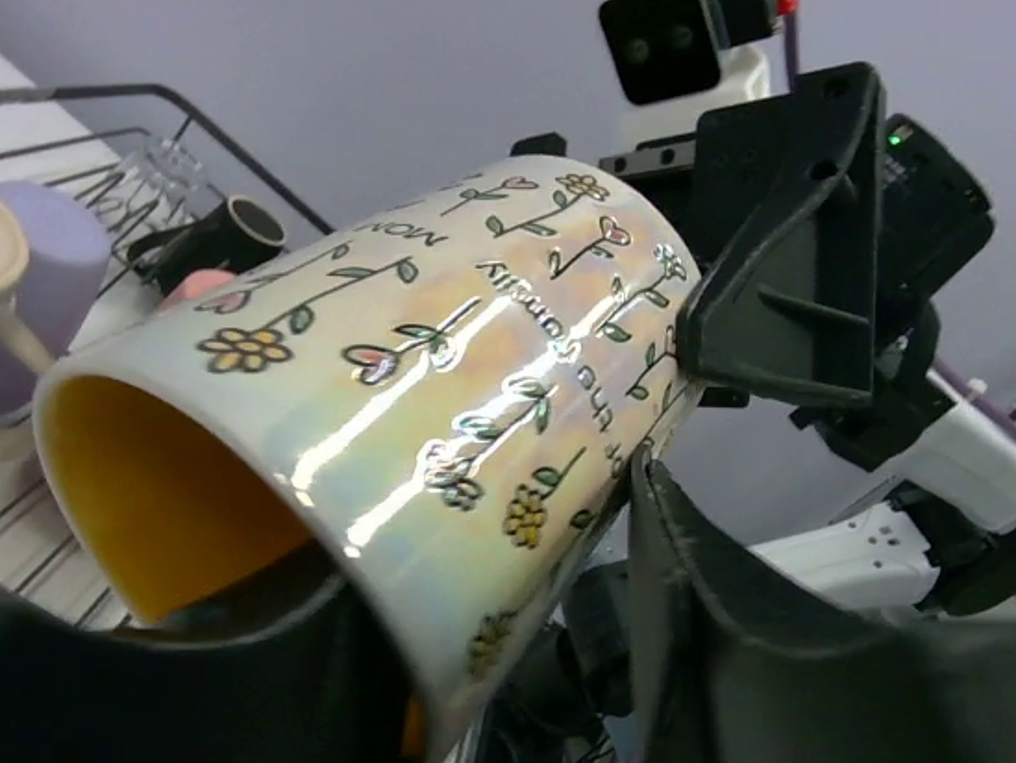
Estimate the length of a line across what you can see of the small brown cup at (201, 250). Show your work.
Physical span ≈ 10.0 cm
Endpoints: (146, 276), (273, 217)
Span in pixels = √((273 − 146)² + (276 − 217)²) = 140 px
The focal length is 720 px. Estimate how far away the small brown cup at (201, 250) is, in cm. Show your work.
Depth = focal length × physical span ÷ span in pixels = 720 × 10.0 ÷ 140 = 51.4 cm
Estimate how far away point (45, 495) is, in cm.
38.5
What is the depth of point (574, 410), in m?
0.13
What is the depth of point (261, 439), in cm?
8.9
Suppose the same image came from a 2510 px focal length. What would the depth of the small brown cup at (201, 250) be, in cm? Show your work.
Depth = focal length × physical span ÷ span in pixels = 2510 × 10.0 ÷ 140 = 179.3 cm
